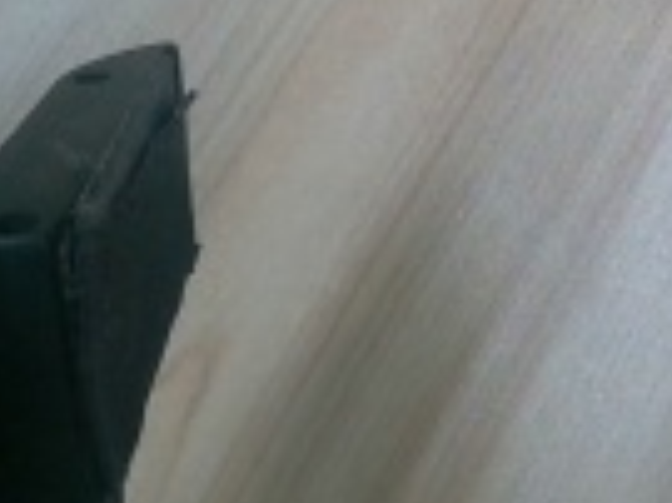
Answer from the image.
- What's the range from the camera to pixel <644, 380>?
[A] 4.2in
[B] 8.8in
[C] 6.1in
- C
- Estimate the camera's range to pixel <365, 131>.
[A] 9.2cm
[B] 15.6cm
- B
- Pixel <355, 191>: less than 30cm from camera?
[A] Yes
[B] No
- A
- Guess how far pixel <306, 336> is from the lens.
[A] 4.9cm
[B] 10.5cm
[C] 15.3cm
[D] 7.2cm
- C
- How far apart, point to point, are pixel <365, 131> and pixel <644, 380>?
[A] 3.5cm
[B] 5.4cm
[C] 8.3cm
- B
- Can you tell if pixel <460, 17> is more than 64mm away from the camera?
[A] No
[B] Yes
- B
